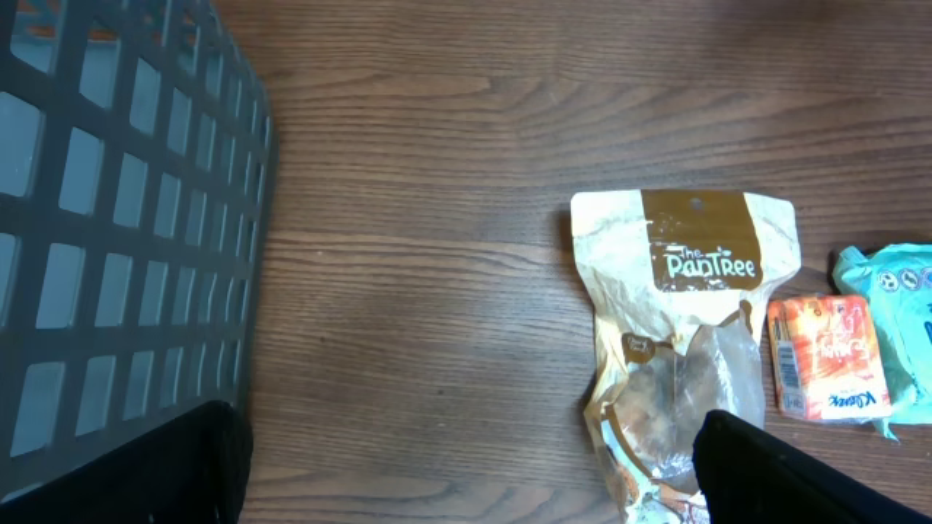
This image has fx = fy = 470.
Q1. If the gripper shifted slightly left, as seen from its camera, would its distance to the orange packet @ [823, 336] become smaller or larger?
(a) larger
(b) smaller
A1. (a)

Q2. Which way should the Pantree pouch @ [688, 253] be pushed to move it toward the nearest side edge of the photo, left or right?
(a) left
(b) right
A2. (b)

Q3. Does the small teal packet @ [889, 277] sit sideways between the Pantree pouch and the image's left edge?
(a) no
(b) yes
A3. (a)

